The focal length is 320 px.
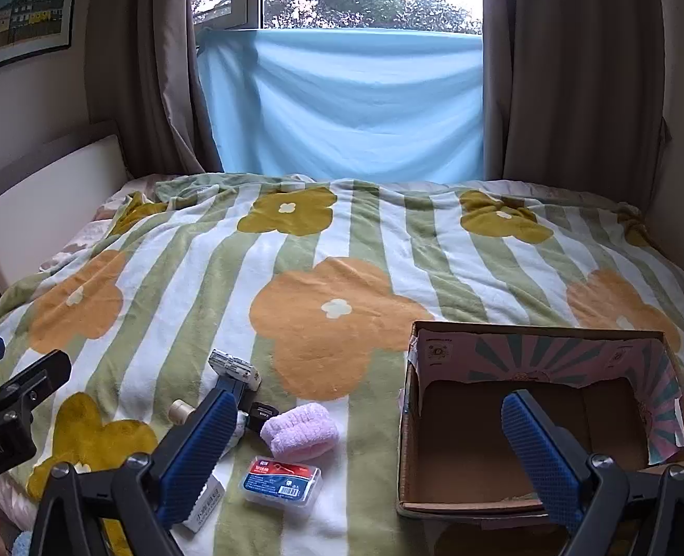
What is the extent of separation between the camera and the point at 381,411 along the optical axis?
0.34 m

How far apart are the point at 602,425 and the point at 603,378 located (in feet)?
0.20

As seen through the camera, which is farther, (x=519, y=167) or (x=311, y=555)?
(x=519, y=167)

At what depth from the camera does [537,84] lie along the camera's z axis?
2.422 feet

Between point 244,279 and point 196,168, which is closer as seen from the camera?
point 244,279

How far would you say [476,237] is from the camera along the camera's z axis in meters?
0.66

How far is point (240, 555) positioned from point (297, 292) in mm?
399

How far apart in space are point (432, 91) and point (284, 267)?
0.88 m

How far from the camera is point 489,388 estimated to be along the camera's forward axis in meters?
0.32

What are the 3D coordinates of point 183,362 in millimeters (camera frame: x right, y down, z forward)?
(-231, 117, 410)

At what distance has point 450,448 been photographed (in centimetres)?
28.1

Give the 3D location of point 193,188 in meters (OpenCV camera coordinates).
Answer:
(-0.462, -0.282, 0.894)

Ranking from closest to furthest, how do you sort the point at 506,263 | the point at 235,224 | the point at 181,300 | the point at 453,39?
the point at 181,300 → the point at 506,263 → the point at 235,224 → the point at 453,39

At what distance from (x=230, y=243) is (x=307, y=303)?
0.842 feet

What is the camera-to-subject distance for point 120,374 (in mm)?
388

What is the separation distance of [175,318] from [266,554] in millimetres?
389

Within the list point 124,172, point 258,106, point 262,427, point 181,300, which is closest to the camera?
point 262,427

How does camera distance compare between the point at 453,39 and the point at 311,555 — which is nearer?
the point at 311,555

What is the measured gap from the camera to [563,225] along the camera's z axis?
0.71 metres

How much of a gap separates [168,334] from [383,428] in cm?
36.0

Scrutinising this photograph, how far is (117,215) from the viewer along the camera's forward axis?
752mm

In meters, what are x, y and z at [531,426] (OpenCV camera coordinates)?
(0.060, 0.046, 0.080)

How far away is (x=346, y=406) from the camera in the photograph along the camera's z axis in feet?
1.18
